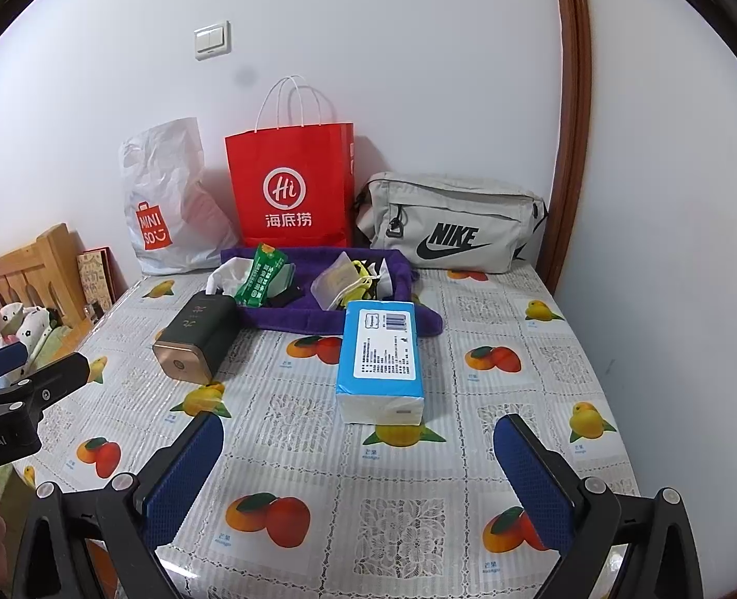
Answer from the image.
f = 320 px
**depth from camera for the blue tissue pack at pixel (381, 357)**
roughly 13.4 inches

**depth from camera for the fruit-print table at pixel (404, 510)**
roughly 9.7 inches

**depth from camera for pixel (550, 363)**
roughly 15.9 inches

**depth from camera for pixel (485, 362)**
roughly 16.2 inches

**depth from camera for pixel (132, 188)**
roughly 18.8 inches

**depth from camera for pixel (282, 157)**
roughly 21.1 inches

